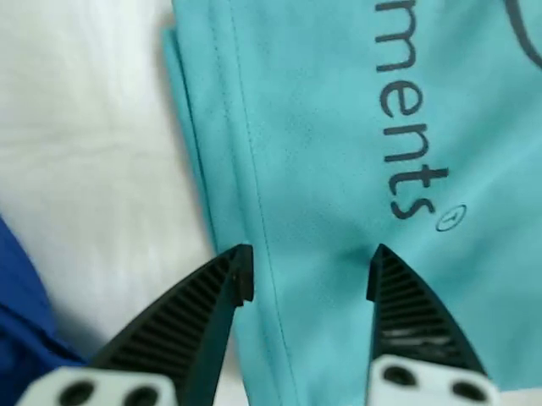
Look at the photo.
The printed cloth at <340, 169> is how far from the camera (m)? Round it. 0.13 metres
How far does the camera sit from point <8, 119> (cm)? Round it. 14 centimetres
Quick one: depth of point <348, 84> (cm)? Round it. 13 centimetres
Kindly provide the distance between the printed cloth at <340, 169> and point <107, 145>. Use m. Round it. 0.08 metres
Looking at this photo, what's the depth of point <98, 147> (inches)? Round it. 6 inches
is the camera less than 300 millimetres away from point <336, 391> Yes
